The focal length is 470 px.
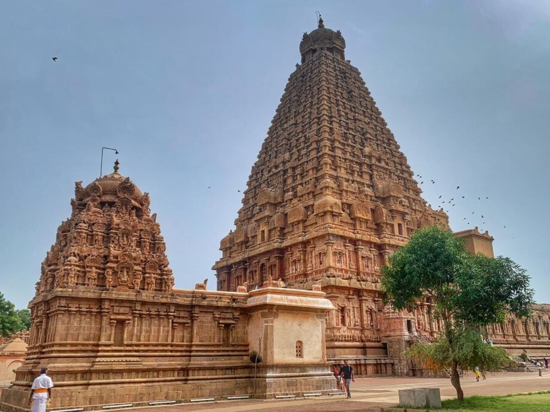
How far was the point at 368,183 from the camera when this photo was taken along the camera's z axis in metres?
48.2

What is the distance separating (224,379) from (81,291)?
767cm

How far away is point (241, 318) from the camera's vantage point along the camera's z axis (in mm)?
24214

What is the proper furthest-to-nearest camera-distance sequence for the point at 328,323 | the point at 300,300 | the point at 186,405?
the point at 328,323, the point at 300,300, the point at 186,405

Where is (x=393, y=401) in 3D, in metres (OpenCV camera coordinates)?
(4.90, 8.10, 19.34)

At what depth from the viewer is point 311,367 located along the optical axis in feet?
78.4

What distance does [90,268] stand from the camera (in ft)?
69.9

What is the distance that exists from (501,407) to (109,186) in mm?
20166

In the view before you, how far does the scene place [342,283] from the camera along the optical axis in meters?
38.0

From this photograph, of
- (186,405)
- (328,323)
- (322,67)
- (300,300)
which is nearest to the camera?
(186,405)

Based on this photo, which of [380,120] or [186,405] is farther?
[380,120]

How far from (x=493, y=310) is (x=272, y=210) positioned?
28444 mm

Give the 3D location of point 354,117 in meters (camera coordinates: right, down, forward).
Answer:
(9.08, -10.02, 53.24)

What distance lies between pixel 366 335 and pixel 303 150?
20236mm

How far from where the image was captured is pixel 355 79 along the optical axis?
58.8 meters

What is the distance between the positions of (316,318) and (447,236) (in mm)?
8329

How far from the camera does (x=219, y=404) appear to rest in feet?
66.7

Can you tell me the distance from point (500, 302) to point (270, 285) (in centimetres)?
1194

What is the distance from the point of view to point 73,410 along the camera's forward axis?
59.9ft

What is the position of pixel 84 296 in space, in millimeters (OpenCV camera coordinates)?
(-8127, 3873, 20360)

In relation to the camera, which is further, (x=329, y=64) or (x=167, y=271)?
(x=329, y=64)

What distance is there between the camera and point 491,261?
74.5ft
